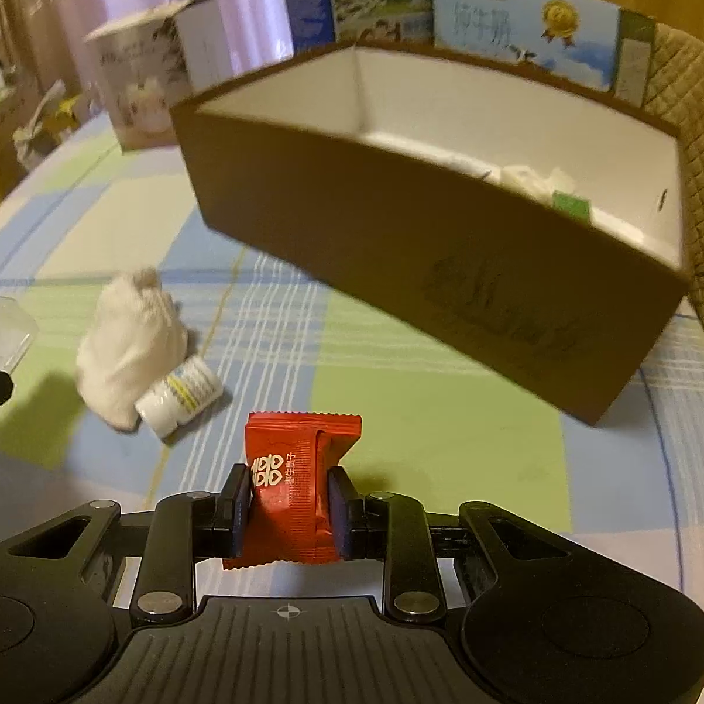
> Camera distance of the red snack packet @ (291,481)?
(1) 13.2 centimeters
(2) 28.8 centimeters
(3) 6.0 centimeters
1
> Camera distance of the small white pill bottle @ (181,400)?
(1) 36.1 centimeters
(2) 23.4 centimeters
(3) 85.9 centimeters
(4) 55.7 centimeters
2
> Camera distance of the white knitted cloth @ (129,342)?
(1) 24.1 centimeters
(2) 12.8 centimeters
1
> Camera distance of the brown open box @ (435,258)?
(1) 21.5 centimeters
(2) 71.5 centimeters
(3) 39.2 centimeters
1
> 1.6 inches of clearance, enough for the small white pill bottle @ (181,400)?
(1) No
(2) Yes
2
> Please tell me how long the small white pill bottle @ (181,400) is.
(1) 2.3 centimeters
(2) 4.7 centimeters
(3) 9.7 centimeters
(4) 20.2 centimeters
2
